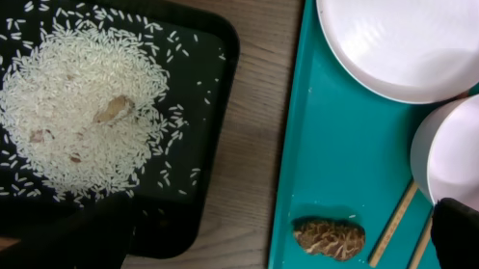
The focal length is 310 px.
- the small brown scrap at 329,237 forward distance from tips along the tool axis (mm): 113
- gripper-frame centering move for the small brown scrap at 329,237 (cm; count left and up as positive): [-3.8, -14.6]
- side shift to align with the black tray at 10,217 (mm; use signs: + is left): +212
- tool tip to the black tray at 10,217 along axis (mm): 104
